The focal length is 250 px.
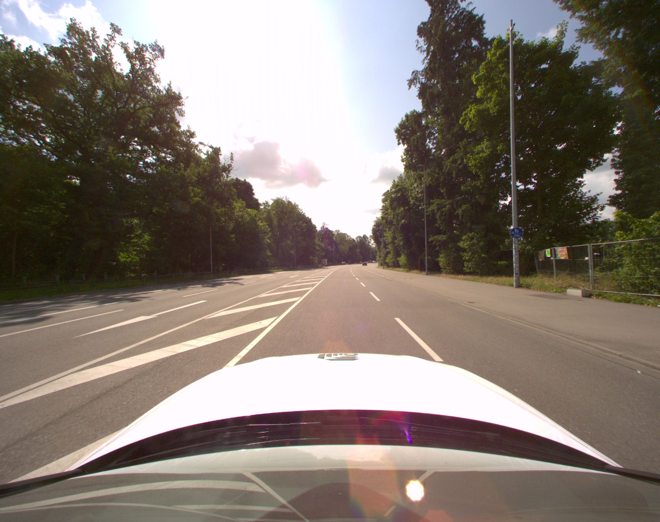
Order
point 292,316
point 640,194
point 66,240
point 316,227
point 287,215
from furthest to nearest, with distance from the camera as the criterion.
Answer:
point 316,227
point 287,215
point 66,240
point 640,194
point 292,316

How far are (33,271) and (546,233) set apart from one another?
3513cm

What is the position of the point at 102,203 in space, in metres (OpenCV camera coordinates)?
(-21.00, -4.98, 22.33)

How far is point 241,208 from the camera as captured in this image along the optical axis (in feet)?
141

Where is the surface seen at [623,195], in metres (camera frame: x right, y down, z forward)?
(13.25, -2.89, 11.33)

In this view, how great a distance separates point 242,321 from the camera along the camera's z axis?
6.35 metres

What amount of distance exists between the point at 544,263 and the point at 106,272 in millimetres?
34397

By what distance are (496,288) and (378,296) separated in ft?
22.5

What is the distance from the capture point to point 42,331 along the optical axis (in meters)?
5.51

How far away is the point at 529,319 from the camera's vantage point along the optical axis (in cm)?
635

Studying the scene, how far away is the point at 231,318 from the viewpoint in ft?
22.2

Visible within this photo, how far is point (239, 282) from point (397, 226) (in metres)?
24.7

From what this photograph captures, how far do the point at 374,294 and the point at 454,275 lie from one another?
13.7 m

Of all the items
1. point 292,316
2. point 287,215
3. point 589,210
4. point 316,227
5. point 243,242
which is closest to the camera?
point 292,316

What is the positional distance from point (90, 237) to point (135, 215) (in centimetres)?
553

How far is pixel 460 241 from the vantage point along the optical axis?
2333 cm

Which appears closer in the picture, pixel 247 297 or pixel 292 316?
pixel 292 316

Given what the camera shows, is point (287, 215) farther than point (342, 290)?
Yes

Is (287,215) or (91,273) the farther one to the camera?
(287,215)

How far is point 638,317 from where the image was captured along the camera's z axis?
625 cm

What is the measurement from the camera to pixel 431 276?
77.3 feet

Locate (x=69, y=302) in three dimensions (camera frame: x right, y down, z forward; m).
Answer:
(-10.78, 1.74, 10.04)

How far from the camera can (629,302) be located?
804 centimetres
